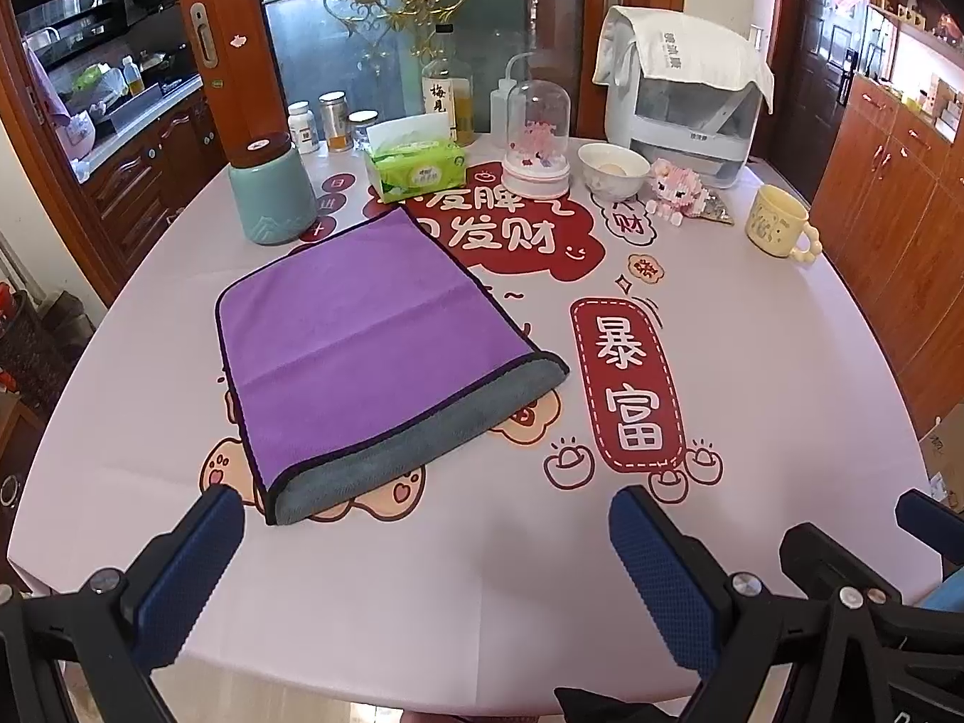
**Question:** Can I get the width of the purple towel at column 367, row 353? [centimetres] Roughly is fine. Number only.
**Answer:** 29

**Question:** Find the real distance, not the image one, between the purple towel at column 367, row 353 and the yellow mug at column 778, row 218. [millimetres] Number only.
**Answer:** 610

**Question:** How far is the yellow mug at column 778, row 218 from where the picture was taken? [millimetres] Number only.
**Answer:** 454

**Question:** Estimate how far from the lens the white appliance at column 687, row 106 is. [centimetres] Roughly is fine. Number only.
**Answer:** 52

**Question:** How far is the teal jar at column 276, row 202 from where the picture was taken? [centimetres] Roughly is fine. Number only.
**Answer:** 53

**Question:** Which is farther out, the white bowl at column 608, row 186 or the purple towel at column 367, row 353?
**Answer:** white bowl

